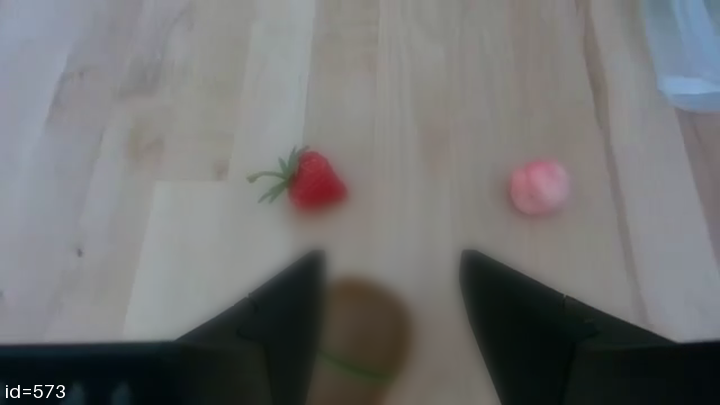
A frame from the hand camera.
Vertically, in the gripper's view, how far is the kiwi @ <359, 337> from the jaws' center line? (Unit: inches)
2.0 down
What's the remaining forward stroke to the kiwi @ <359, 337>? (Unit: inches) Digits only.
1.2
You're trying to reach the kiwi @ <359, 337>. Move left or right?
left
